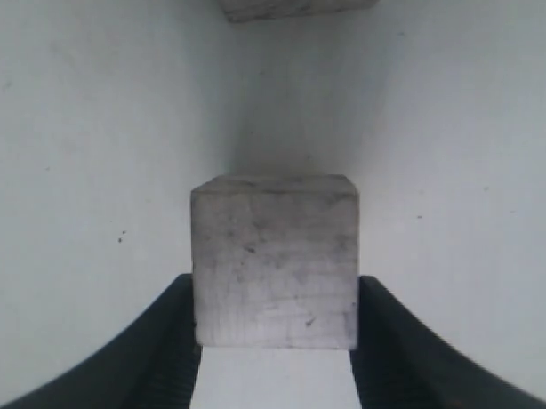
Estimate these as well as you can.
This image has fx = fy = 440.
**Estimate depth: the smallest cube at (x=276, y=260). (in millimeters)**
approximately 93 millimeters

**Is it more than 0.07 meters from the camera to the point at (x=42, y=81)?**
yes

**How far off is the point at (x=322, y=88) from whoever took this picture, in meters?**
approximately 0.15 meters

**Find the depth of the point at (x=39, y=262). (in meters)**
approximately 0.16 meters

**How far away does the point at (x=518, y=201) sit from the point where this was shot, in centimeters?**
approximately 15 centimeters

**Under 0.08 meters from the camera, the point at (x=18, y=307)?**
no

